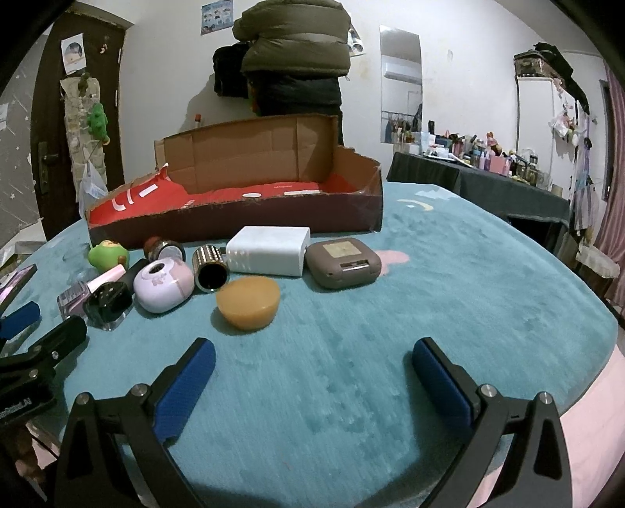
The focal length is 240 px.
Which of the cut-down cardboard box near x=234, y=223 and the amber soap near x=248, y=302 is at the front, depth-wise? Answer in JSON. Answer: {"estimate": "amber soap"}
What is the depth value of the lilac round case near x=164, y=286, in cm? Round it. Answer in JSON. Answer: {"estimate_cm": 13}
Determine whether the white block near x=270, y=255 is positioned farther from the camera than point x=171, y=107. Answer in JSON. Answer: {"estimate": false}
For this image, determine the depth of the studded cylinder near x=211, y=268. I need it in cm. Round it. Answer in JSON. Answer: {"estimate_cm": 16}
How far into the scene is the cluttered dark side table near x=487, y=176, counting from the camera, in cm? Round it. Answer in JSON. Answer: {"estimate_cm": 78}
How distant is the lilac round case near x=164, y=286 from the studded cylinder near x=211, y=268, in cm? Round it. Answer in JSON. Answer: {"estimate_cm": 4}
